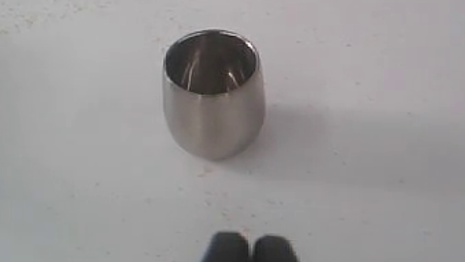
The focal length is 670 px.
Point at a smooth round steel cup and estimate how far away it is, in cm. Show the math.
Location: (202, 99)
Edges: (214, 30), (214, 159)
Span in pixels = 159 - 30 = 129 px
True span ≈ 9.3 cm
Distance from the camera = focal length · true span / span in pixels = 670 · 9.3 / 129 = 48.3 cm
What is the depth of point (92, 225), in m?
0.46
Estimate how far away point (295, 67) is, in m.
0.57
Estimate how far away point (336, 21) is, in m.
0.61
